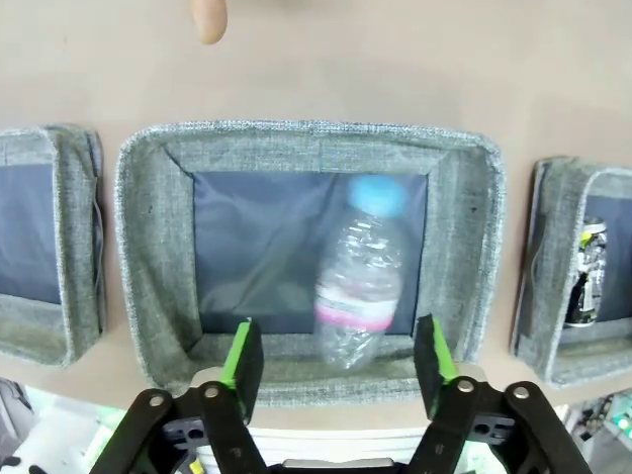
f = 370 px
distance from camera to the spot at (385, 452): 56.1cm
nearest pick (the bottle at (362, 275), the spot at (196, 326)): the bottle at (362, 275)
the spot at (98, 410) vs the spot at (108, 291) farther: the spot at (98, 410)
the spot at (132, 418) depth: 9.1cm
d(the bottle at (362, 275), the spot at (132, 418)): 21.4cm
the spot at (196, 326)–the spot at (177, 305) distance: 3.1cm
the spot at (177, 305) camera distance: 31.7cm
